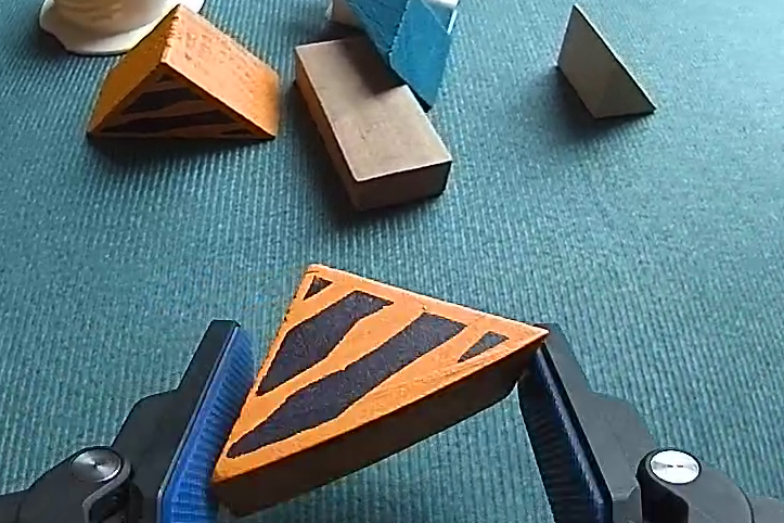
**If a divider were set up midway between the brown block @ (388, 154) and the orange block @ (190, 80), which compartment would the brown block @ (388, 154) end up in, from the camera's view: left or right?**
right

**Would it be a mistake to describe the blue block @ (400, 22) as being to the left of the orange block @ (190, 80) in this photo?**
yes

